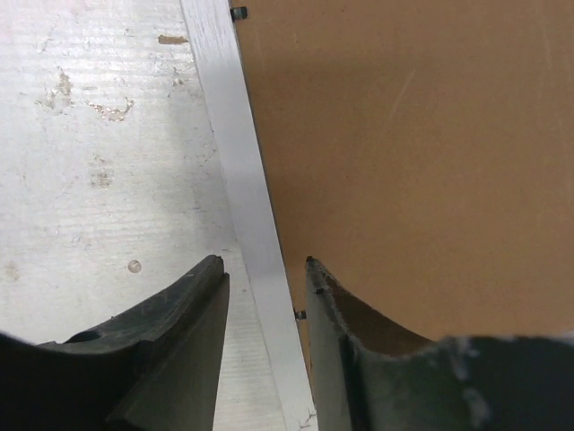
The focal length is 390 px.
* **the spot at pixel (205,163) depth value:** 18.7 centimetres
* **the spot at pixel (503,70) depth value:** 17.8 centimetres
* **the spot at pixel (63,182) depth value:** 17.8 centimetres
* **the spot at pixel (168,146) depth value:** 18.2 centimetres
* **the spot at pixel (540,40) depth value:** 17.7 centimetres
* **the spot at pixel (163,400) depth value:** 7.1 centimetres
